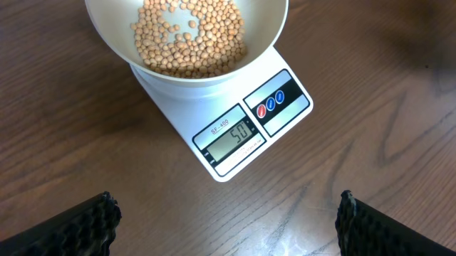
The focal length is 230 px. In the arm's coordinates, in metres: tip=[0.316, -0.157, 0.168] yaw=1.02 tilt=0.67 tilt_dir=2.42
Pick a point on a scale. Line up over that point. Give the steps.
Scale: pixel (231, 116)
Where the gripper would land: (209, 187)
Error right in the picture ≈ 0.023 m
Error up in the picture ≈ 0.079 m
Picture right, in the arm's axes = (cos(yaw), sin(yaw)) = (cos(1.02), sin(1.02)) = (0.523, 0.852)
Picture up, in the arm's axes = (-sin(yaw), cos(yaw)) = (-0.852, 0.523)
Move = error right × picture right + error up × picture up = 0.023 × (0.523, 0.852) + 0.079 × (-0.852, 0.523) = (-0.055, 0.061) m
New position = tip + move = (0.316, -0.157) + (-0.055, 0.061) = (0.261, -0.096) m
Length of the move = √((-0.055)² + 0.061²) = 0.082 m
Already lined up (within 0.02 m)? 0.082 ≥ 0.02, so no
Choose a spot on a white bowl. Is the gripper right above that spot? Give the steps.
White bowl: pixel (112, 13)
Where the gripper would land: (209, 187)
Error right in the picture ≈ -0.094 m
Error up in the picture ≈ 0.156 m
Picture right, in the arm's axes = (cos(yaw), sin(yaw)) = (cos(1.02), sin(1.02)) = (0.523, 0.852)
Picture up, in the arm's axes = (-sin(yaw), cos(yaw)) = (-0.852, 0.523)
Move = error right × picture right + error up × picture up = -0.094 × (0.523, 0.852) + 0.156 × (-0.852, 0.523) = (-0.182, 0.002) m
New position = tip + move = (0.316, -0.157) + (-0.182, 0.002) = (0.134, -0.155) m
Length of the move = √((-0.182)² + 0.002²) = 0.182 m
Lined up (within 0.02 m)? 0.182 ≥ 0.02, so no
